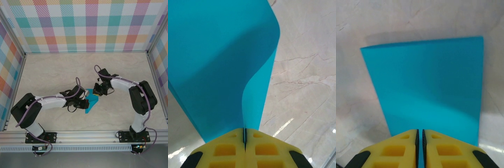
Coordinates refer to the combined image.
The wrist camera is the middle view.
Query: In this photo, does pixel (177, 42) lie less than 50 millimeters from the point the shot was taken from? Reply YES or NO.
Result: NO
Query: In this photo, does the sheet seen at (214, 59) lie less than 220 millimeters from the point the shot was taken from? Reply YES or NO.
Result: YES
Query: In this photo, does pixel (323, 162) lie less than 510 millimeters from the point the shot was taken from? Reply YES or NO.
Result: YES
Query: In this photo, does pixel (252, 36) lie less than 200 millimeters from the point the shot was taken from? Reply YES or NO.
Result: YES
